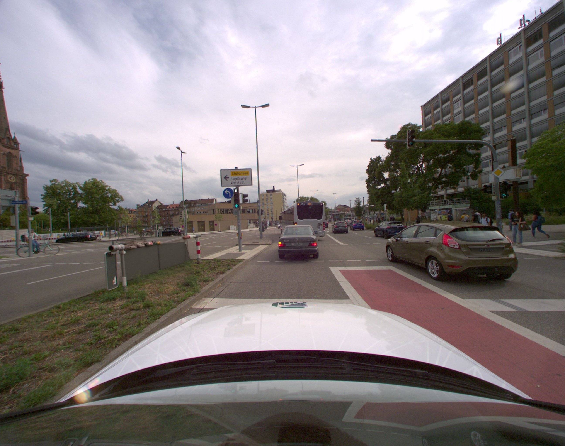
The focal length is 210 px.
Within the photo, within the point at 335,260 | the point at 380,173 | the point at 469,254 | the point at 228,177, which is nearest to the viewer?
the point at 469,254

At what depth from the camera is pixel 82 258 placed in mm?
11319

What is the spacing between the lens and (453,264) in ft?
15.4

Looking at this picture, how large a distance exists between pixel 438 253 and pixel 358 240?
39.1ft

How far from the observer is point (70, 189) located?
75.3m

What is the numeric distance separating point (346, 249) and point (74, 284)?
10.9 metres

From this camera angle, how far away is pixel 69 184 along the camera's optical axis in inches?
2870

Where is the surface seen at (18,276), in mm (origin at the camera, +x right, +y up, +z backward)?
(-9310, -1866, -7345)

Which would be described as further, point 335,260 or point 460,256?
point 335,260

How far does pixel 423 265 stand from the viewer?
19.4 ft

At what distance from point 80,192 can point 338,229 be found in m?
95.1

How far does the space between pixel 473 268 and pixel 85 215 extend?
10141 cm

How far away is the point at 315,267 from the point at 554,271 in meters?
6.38

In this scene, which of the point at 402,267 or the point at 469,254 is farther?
the point at 402,267

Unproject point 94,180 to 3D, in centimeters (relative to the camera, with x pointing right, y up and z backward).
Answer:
(-6767, 1429, -7470)

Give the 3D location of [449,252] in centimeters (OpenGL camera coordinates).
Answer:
(371, -69, -483)

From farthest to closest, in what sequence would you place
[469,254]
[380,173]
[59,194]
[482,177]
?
[59,194] > [482,177] > [380,173] > [469,254]

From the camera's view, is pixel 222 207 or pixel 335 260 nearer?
pixel 335 260

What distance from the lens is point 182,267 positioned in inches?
292

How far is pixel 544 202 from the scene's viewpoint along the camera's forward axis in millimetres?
12162

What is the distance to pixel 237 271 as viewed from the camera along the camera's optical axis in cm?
675

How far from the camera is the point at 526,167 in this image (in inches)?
473

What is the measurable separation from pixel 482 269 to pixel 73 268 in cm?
1325
